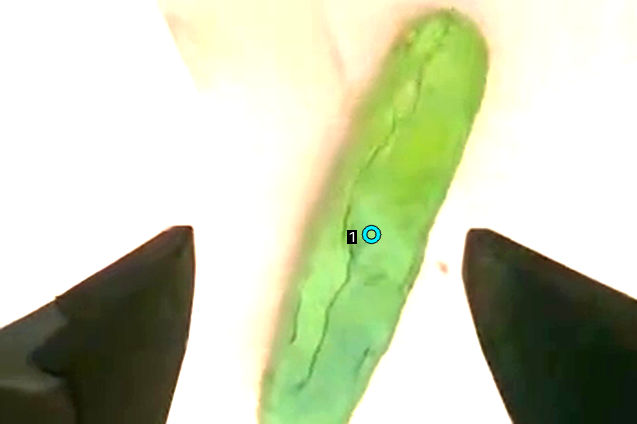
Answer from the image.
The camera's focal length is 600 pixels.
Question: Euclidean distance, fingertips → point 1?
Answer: 6.3 cm

